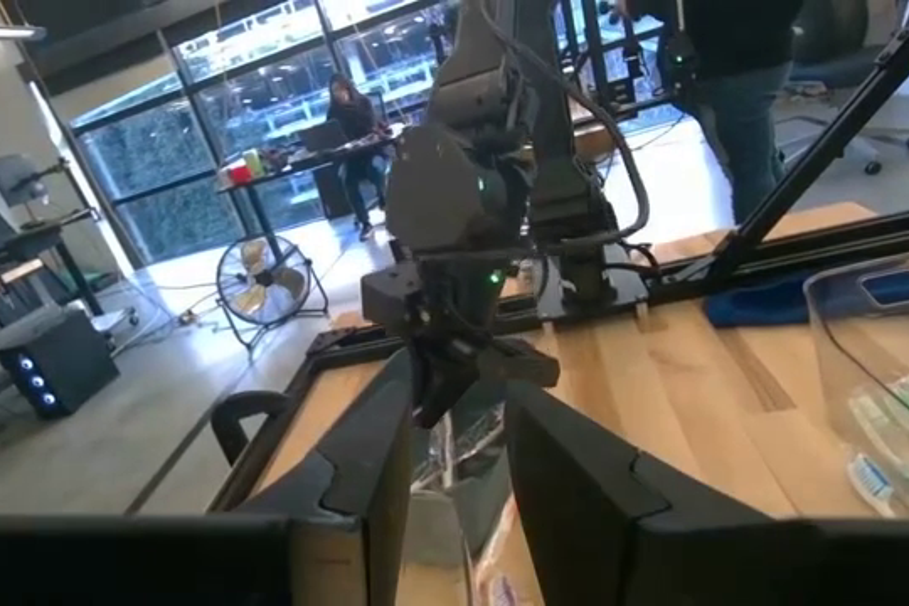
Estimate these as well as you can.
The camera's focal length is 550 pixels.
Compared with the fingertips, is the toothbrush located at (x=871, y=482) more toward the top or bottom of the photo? Bottom.
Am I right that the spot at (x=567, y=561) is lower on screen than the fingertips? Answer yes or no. Yes.
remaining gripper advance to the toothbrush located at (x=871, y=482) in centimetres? 18 cm.
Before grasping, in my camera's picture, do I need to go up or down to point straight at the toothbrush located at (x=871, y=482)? Down.
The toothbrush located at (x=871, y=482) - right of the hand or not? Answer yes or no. Yes.
